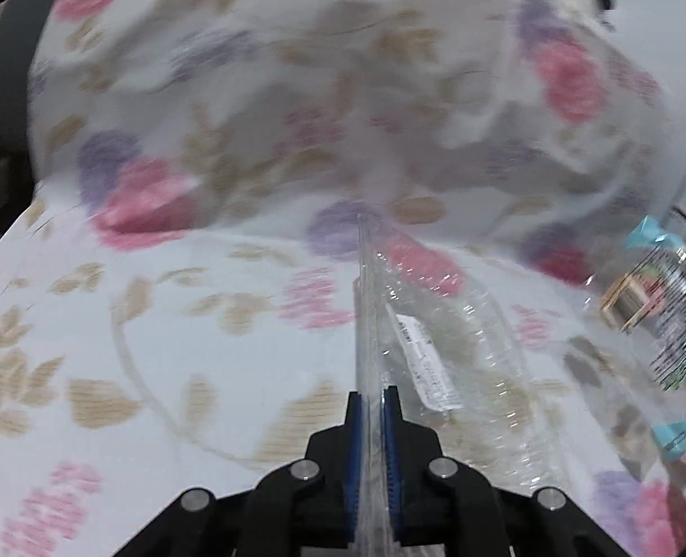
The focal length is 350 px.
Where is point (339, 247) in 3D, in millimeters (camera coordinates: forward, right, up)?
(317, -3, 28)

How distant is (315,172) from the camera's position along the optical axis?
1.027 ft

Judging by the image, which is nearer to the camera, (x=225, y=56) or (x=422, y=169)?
(x=225, y=56)

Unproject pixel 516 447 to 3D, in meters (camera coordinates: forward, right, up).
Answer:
(0.178, 0.107, -0.103)

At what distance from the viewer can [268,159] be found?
292 mm

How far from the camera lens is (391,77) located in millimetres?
266

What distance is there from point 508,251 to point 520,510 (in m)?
0.379

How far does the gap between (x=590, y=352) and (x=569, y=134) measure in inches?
9.47

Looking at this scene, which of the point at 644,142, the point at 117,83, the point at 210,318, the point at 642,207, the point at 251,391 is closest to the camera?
the point at 251,391

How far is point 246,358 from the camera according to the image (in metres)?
0.183

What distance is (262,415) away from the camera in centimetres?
15.5

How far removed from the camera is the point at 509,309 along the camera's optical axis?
29.5cm

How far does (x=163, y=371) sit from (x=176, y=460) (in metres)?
0.055

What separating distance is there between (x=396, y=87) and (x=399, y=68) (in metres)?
0.019

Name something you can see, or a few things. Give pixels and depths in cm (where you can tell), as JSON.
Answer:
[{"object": "clear plastic food tray", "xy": [427, 345]}, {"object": "floral-covered seat", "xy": [87, 345], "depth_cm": 17.0}]

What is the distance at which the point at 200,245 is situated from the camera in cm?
27.5

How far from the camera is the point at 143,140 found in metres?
0.259

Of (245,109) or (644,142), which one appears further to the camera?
(644,142)
